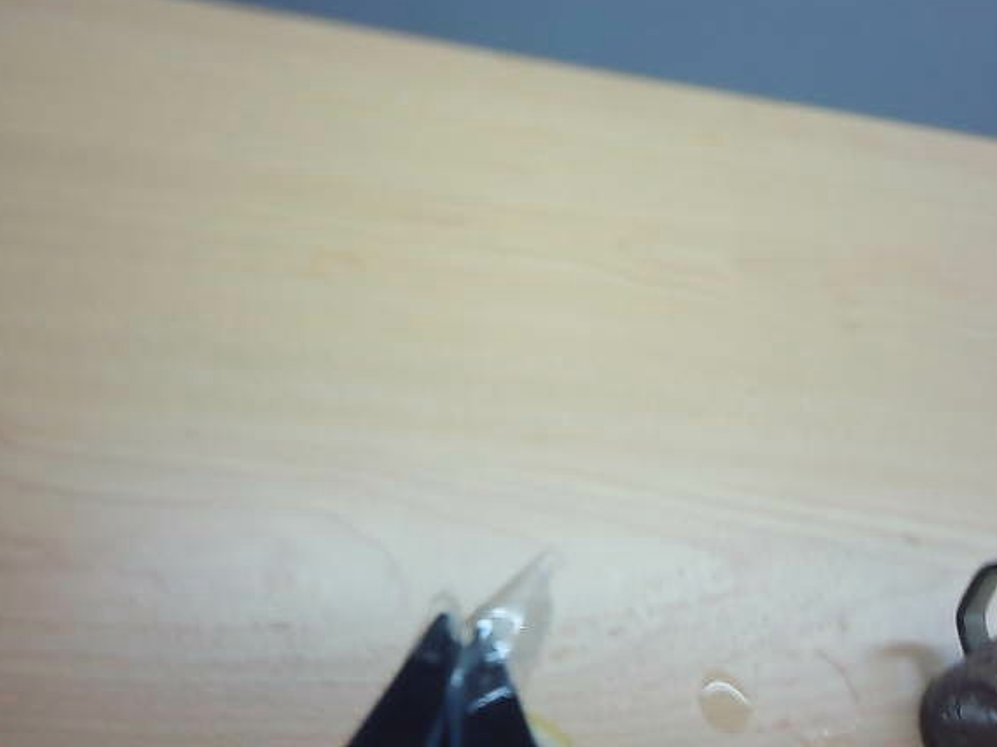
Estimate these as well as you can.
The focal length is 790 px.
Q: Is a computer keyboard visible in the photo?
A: No, there is no keyboard visible.
Q: Relative to the gripper, is the droplet at (725, 704) on the left? (Y/N)
A: N
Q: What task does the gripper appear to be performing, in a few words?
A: Holding a piece of clear plastic
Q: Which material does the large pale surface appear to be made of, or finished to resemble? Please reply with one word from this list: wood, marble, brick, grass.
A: Wood
